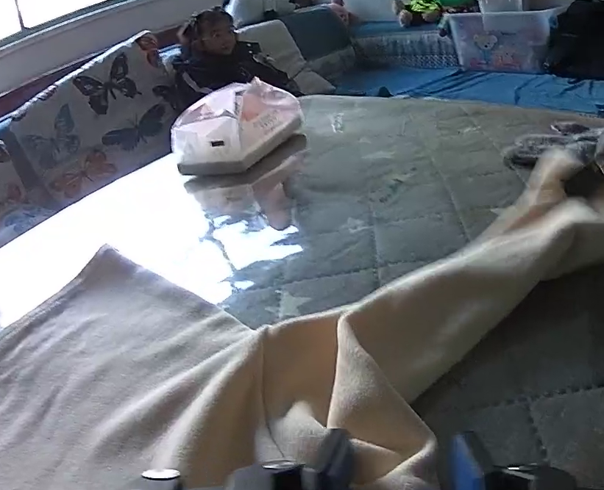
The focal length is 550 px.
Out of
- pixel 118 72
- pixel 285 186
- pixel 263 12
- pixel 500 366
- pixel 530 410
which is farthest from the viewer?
pixel 263 12

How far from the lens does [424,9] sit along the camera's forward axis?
220.9 cm

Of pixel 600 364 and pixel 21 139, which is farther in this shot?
pixel 21 139

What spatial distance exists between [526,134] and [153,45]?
70.78 inches

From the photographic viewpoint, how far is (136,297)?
1.060ft

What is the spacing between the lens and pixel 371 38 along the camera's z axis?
2.41 m

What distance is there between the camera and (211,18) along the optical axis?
6.272 ft

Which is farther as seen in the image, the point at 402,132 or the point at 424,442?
the point at 402,132

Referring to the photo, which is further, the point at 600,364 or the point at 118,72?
the point at 118,72

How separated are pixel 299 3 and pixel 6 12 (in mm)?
1492

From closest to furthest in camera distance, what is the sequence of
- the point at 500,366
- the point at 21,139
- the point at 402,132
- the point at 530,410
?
the point at 530,410, the point at 500,366, the point at 402,132, the point at 21,139

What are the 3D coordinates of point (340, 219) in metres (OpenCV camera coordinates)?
(0.026, -0.017, 0.363)

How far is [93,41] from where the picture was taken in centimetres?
249.9

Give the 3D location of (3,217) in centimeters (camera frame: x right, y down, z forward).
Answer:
(-95.4, -11.1, 155.2)

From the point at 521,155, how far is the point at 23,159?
169.2 cm

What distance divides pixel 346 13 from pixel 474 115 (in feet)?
7.59

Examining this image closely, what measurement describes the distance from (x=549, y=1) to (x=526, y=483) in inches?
89.93

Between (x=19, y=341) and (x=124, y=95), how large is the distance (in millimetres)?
1677

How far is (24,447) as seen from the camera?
234 mm

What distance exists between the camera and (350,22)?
2.58 m

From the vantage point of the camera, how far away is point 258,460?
0.19 m

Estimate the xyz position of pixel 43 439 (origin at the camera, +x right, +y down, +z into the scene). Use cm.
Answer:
(-13.0, 8.9, 23.5)

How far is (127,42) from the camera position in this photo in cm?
185.7
